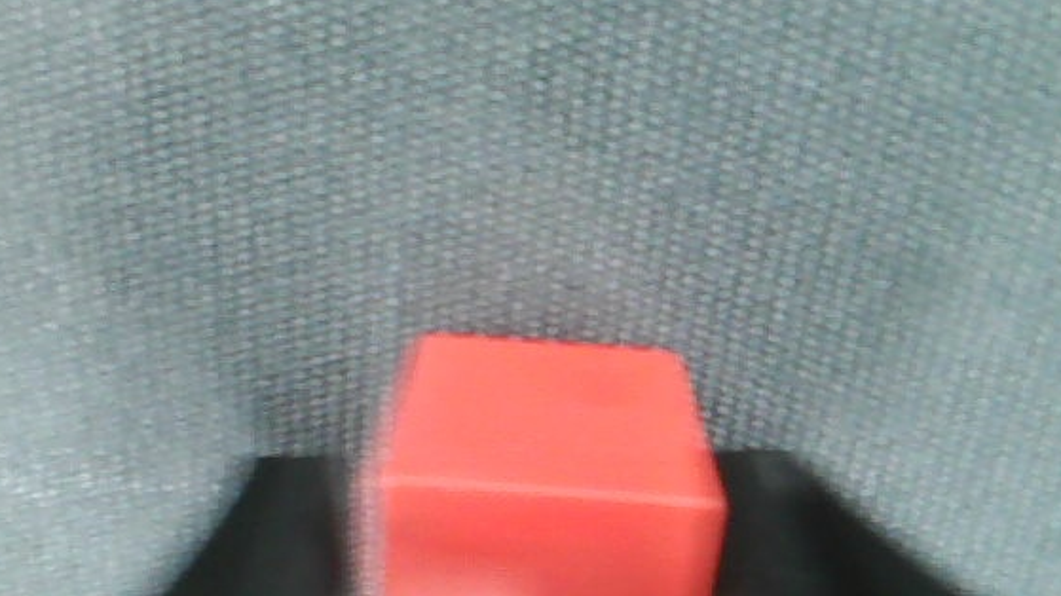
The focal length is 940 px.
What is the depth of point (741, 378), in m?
0.114
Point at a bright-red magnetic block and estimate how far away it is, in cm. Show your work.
Location: (541, 475)
Edges: (376, 533), (715, 557)
Size in the image = √((715 - 376)² + (557 - 533)²) = 340 px
Actual size ≈ 3.3 cm
Distance = focal length · actual size / size in the image = 940 · 3.3 / 340 = 9.1 cm
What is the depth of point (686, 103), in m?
0.103
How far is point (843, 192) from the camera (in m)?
0.106
